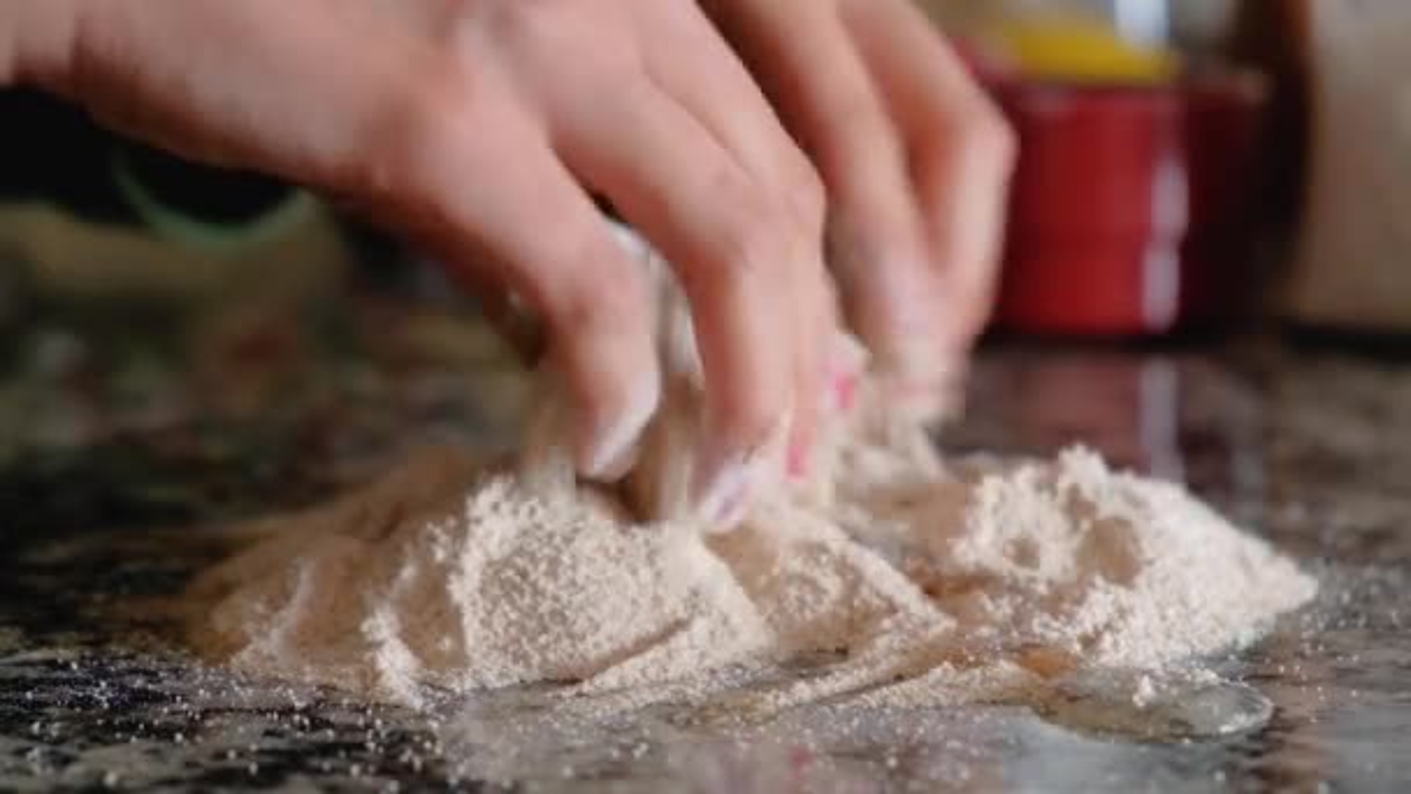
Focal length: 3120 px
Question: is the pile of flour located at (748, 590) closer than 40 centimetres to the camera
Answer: no

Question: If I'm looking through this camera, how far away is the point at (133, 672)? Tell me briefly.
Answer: Depth: 52 centimetres.

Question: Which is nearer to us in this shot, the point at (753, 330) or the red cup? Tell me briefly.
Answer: Pretty sure it's the point at (753, 330).

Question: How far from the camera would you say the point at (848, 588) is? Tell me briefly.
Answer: 54 centimetres, roughly.

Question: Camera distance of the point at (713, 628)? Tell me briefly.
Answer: It's about 53 centimetres away.

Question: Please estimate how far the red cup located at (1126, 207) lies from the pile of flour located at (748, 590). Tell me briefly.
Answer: Just about 46 centimetres.

